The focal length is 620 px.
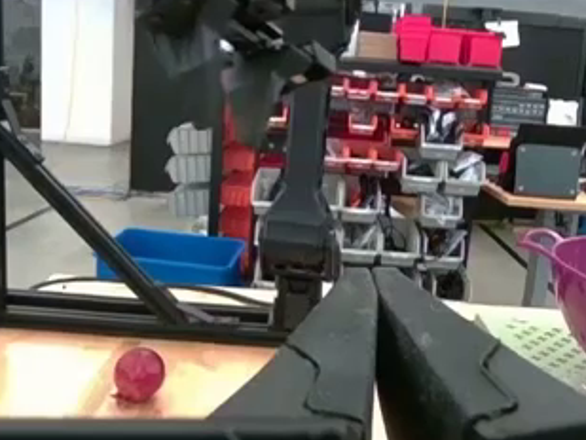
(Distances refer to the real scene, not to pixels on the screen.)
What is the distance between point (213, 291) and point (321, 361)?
787 millimetres

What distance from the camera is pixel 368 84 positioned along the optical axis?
228.1 centimetres

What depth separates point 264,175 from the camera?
2648mm

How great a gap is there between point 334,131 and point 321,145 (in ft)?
5.69

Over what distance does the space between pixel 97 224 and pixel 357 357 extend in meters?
0.68

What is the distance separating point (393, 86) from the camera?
2.27m

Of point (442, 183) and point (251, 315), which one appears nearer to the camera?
point (251, 315)

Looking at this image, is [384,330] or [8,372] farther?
[8,372]

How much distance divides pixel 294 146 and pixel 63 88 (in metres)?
5.06

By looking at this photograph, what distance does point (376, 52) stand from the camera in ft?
7.41

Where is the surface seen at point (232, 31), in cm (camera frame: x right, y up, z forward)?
(-3.8, 12.0, 38.4)

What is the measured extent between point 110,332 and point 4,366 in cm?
12.0

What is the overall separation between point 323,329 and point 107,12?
5.52m

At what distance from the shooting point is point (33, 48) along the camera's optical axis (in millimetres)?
5158

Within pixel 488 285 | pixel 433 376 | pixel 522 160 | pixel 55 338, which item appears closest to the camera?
pixel 433 376

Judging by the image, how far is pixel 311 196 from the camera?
2.261 feet

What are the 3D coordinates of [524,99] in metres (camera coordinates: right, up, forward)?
(1.305, 0.679, 3.362)

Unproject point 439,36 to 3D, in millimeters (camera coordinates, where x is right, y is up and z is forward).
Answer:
(537, 672, 2189)

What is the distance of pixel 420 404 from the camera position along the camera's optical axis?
0.07 metres

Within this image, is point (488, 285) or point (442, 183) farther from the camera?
point (488, 285)

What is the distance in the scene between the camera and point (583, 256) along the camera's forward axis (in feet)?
1.23

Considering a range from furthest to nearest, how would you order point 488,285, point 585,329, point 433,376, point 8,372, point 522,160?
point 488,285 → point 522,160 → point 8,372 → point 585,329 → point 433,376

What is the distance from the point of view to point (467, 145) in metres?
2.29
